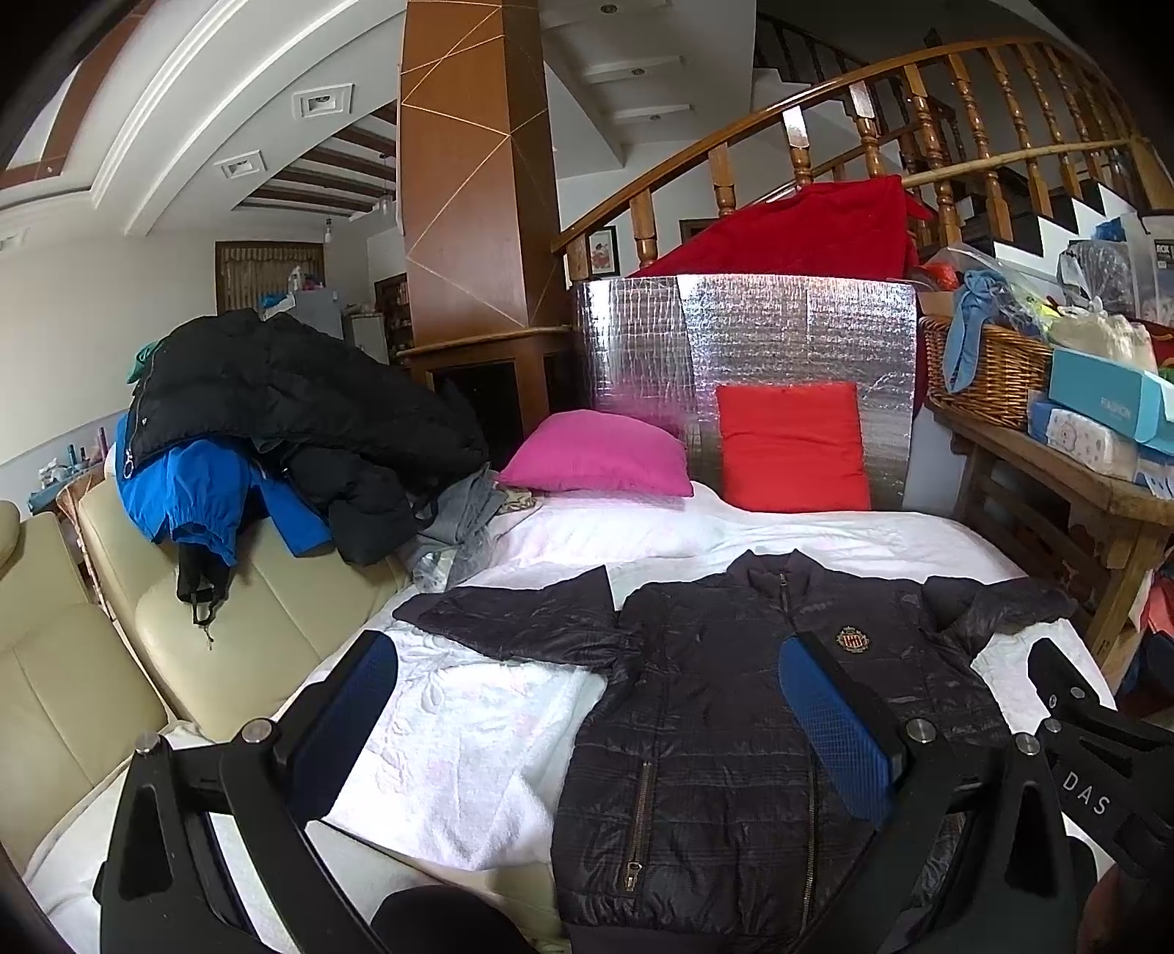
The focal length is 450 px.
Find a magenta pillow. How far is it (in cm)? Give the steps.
Pixel: (577, 448)
Endpoints: (519, 448), (684, 455)
Apparent size = √((684 − 519)² + (455 − 448)²) = 165 px
Physical size ≈ 36.2 cm
Distance from the camera = focal length × physical size ÷ apparent size = 450 × 36.2 ÷ 165 = 98.7 cm
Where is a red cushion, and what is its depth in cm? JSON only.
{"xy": [792, 448], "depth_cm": 105.6}
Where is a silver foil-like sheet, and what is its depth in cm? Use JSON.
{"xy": [662, 343], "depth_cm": 119.8}
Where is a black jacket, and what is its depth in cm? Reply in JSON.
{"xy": [703, 823], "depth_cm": 32.3}
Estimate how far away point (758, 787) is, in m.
0.34
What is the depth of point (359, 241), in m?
4.13
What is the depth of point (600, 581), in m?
0.63
